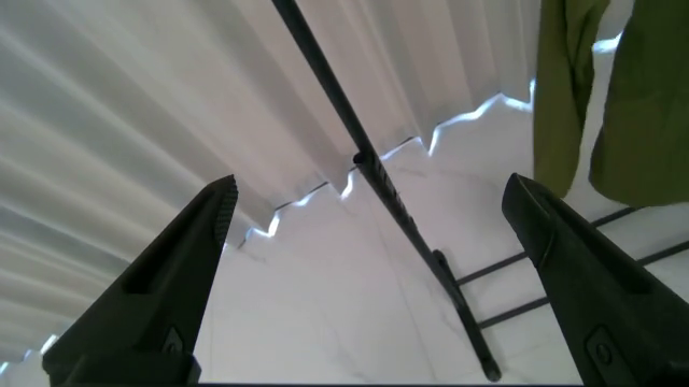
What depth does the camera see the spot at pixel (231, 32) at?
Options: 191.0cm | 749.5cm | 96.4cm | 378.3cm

96.4cm

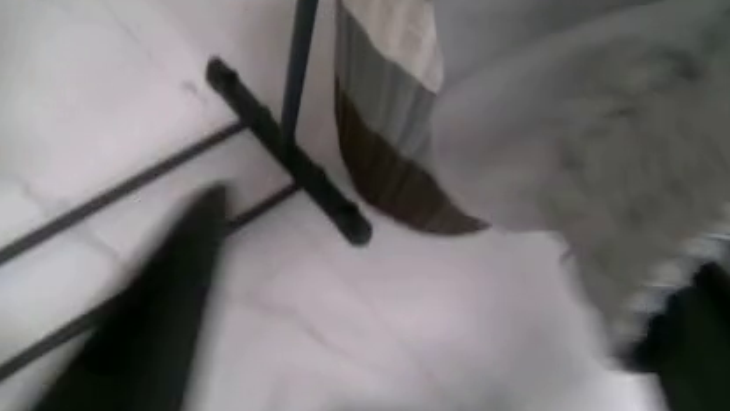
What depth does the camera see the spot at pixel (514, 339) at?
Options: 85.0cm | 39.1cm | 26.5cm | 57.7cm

85.0cm

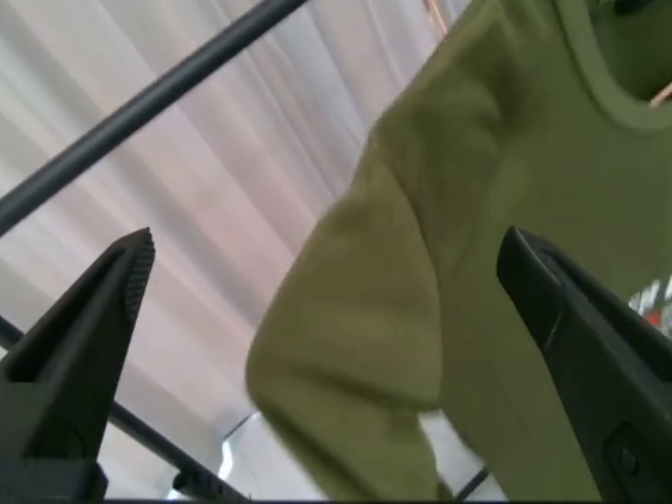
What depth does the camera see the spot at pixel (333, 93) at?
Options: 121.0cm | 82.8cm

121.0cm

